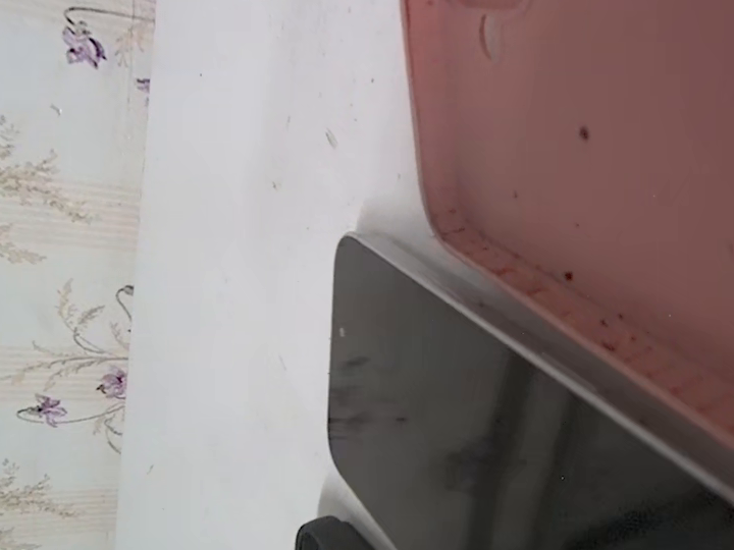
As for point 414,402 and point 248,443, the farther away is point 248,443.
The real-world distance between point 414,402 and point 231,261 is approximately 5.8 inches.
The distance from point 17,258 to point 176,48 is 6.6 inches.
